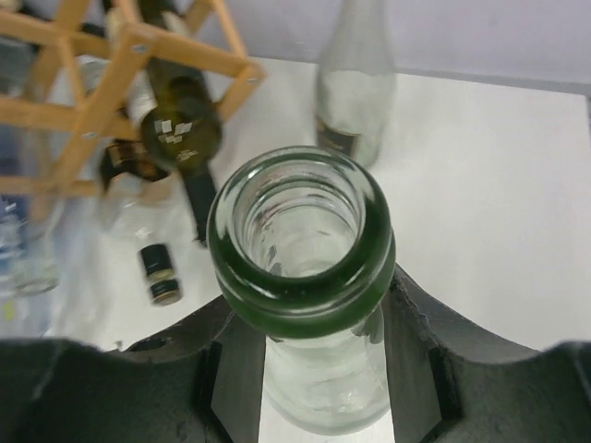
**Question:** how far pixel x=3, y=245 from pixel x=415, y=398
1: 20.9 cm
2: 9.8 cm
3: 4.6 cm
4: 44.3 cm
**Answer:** 4

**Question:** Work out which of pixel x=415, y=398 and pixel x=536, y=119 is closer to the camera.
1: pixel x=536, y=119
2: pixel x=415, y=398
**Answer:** 2

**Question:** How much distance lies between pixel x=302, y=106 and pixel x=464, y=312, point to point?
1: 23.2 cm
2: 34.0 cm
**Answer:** 2

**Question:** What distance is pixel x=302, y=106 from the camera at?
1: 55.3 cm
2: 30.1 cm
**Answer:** 1

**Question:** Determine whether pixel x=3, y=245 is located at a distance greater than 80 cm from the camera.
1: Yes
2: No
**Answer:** 2

